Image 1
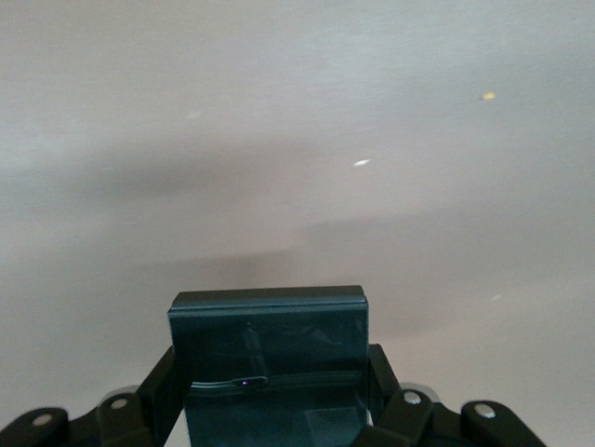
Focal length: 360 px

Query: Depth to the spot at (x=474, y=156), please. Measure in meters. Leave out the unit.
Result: 0.218
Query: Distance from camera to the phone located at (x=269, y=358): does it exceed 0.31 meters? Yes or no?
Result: no
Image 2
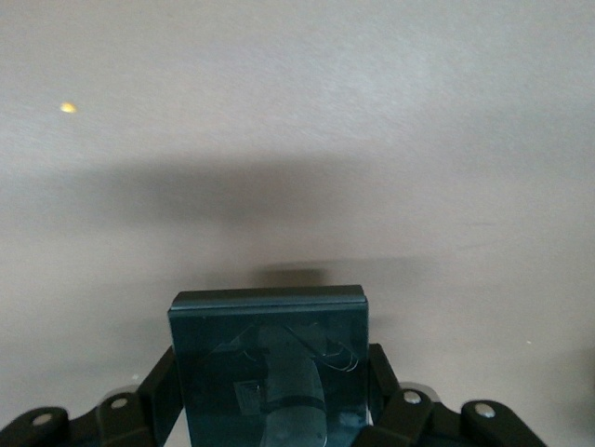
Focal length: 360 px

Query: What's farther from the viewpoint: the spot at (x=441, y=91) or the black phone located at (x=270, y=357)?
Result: spot at (x=441, y=91)
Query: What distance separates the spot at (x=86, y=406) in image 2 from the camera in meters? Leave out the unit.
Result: 0.188
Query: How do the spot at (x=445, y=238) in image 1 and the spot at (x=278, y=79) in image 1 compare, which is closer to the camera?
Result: spot at (x=278, y=79) in image 1
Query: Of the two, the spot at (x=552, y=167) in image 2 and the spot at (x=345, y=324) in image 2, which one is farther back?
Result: spot at (x=552, y=167) in image 2
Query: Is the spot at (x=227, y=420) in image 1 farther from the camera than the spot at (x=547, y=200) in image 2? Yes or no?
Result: no
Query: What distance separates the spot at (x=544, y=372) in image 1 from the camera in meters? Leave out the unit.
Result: 0.271
